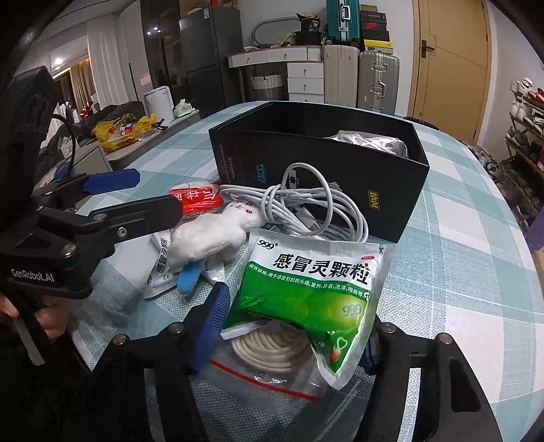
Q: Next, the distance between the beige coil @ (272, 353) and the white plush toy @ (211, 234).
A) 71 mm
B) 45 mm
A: A)
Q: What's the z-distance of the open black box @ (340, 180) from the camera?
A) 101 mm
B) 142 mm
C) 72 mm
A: B)
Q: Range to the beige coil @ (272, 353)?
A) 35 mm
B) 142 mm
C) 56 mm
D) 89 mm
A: D)
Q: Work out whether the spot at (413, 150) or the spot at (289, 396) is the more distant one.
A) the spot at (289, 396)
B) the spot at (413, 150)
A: B)
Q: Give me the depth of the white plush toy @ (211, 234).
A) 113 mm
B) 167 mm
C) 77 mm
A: A)
